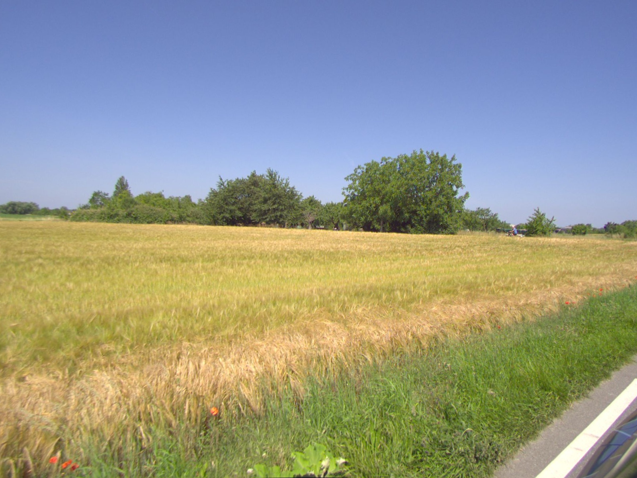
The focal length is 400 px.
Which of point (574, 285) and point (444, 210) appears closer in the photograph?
point (574, 285)

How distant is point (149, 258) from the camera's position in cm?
1556

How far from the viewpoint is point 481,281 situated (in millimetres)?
11973

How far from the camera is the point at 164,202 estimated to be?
69705 millimetres

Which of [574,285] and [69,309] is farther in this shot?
[574,285]

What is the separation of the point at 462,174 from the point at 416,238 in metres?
16.0

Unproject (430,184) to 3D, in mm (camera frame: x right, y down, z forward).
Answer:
(13401, -6279, 47397)

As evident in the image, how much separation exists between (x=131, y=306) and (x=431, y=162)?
4382cm

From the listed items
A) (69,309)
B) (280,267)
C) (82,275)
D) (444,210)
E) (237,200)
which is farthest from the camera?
(237,200)

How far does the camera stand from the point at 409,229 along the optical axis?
4867cm

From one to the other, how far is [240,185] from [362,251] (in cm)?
4587

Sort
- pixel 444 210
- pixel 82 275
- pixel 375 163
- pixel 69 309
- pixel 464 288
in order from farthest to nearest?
pixel 375 163, pixel 444 210, pixel 82 275, pixel 464 288, pixel 69 309

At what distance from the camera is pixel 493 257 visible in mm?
22606

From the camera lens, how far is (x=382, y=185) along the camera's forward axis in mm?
49095

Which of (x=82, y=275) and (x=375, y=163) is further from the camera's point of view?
(x=375, y=163)

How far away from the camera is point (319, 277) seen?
13860 mm

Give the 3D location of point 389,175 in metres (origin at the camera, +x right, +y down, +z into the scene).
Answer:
(8.97, -7.72, 49.62)

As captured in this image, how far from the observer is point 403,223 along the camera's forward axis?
58049mm

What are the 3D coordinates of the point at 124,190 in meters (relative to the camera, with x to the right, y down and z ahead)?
(-38.74, -9.39, 77.74)

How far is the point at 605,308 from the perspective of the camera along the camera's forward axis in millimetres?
7121

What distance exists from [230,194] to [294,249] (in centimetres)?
4576

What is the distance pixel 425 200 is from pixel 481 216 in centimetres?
3026

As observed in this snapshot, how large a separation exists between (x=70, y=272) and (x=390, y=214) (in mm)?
40379
